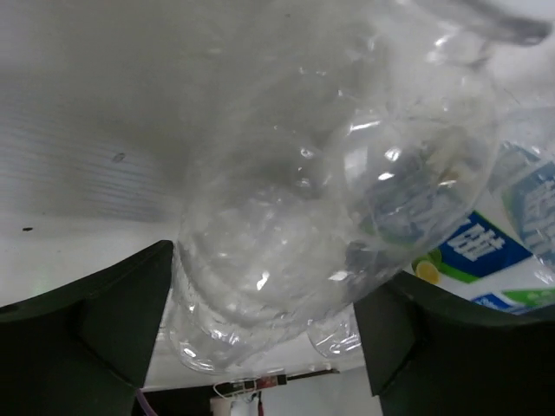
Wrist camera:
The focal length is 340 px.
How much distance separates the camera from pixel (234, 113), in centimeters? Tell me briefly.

From where the picture was taken, pixel (234, 113) is about 10.8 cm away.

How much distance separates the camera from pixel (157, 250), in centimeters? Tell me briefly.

From where the picture was taken, pixel (157, 250) is about 13.4 cm away.

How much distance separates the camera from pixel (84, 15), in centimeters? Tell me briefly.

From where the picture was taken, pixel (84, 15) is about 7.7 cm away.

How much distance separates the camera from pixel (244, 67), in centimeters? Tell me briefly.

From where the picture was taken, pixel (244, 67) is about 9.4 cm away.

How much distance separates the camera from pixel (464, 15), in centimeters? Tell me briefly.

From where the picture was taken, pixel (464, 15) is about 9.0 cm away.

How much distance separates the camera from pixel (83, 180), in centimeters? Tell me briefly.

From where the picture was taken, pixel (83, 180) is about 12.6 cm away.

